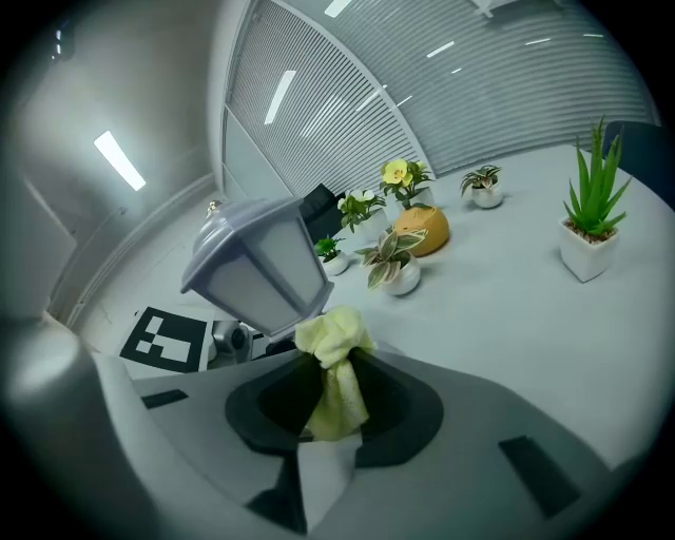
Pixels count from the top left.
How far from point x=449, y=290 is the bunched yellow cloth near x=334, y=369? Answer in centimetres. 16.3 cm
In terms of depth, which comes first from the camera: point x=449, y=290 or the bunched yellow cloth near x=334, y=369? the bunched yellow cloth near x=334, y=369
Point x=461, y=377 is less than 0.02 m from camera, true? no
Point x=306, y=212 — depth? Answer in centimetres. 107.4 cm
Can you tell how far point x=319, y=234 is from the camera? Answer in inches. 42.4 in
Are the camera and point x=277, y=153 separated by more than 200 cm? no
